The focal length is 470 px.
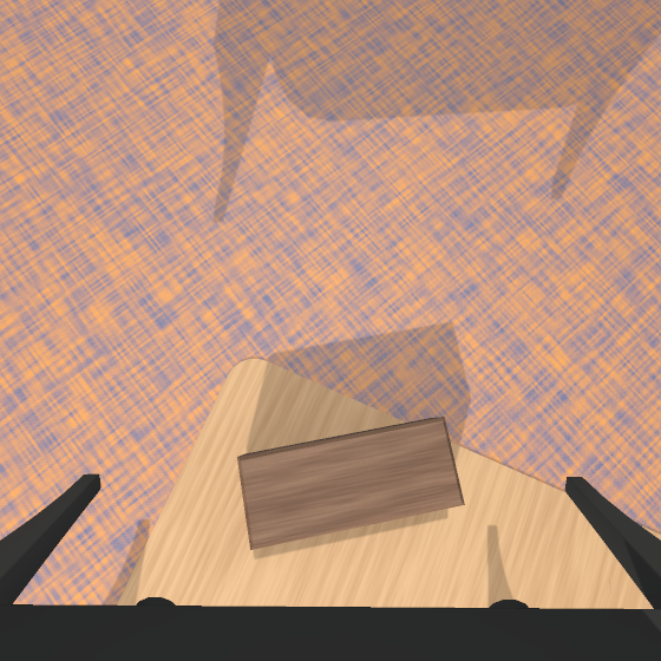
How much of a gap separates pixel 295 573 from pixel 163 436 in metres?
0.059

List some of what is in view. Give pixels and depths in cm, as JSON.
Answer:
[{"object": "block", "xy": [348, 482], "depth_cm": 13.2}]

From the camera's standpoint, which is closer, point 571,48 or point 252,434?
point 252,434

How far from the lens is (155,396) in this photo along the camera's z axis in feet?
0.500

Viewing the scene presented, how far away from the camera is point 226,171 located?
0.556ft

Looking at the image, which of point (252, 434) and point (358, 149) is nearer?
point (252, 434)

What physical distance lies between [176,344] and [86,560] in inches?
2.75

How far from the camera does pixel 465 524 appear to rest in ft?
0.487

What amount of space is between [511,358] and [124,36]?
0.611 ft

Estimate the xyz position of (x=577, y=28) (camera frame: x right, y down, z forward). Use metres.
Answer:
(0.100, -0.122, 0.190)

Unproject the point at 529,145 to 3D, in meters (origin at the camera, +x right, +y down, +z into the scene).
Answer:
(0.075, -0.070, 0.178)

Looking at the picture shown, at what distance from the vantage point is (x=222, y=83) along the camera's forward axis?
6.96 inches

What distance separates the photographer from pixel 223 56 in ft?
0.588

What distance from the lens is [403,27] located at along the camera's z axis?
0.610ft

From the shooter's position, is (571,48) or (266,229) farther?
(571,48)

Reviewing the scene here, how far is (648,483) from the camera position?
0.154 metres

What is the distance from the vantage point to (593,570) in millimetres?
148

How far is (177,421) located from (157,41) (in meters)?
0.143
